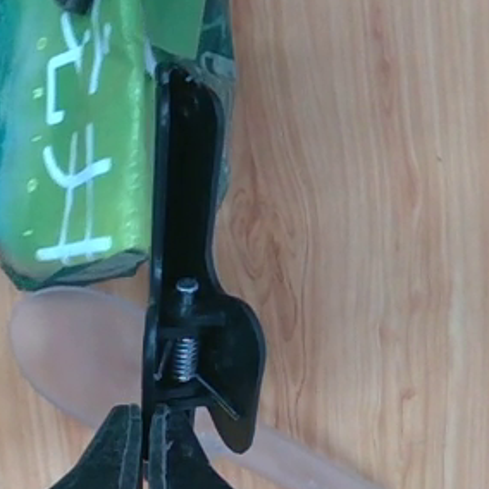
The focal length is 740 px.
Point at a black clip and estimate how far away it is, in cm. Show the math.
Location: (202, 326)
Edges: (202, 405), (215, 92)
Apparent size = sqrt((215 - 202)^2 + (405 - 92)^2) = 313 px
Physical size ≈ 5.9 cm
Depth = focal length * physical size / apparent size = 740 * 5.9 / 313 = 13.9 cm
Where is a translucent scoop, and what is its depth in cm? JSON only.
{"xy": [76, 329], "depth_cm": 37.9}
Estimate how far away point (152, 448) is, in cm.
11.9
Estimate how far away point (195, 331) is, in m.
0.140
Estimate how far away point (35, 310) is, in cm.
37.4
